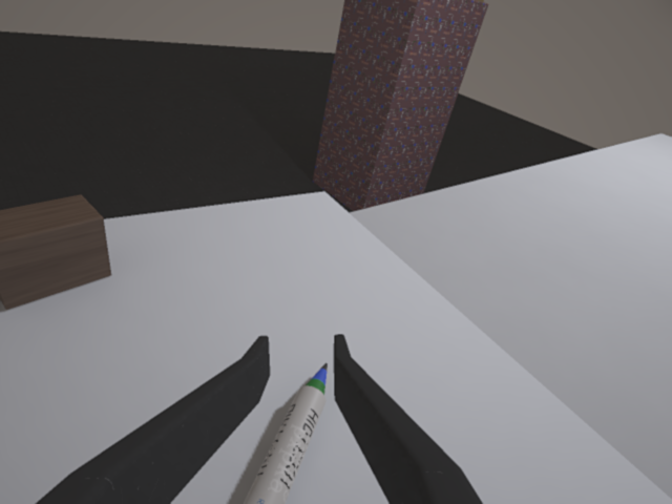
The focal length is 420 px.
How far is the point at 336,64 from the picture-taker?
6.060 feet

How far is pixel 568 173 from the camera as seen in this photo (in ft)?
2.001

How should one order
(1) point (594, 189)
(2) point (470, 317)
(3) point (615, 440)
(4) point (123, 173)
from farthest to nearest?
(4) point (123, 173) > (1) point (594, 189) > (2) point (470, 317) > (3) point (615, 440)

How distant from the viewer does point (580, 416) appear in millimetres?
238

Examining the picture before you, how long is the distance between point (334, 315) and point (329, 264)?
0.055 metres

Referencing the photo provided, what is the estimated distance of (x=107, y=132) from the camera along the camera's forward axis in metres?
2.200

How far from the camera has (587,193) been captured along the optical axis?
0.554 meters

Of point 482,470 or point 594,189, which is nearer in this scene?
point 482,470

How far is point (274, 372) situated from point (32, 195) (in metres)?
1.822

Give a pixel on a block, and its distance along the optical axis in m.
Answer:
(50, 249), 0.221 m

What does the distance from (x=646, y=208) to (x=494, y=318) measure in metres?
0.407

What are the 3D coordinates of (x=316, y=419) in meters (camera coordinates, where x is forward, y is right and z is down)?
(0.191, -0.009, 0.077)

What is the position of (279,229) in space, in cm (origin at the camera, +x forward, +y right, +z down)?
(33.7, -4.6, -1.8)

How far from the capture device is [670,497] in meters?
0.206

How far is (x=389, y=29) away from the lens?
1592mm

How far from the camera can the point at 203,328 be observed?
23.7 centimetres

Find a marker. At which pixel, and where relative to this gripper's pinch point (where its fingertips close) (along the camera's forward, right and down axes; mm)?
(290, 444), offset (17, -6, 42)

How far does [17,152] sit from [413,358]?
2234 millimetres

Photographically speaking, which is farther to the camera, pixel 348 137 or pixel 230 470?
pixel 348 137
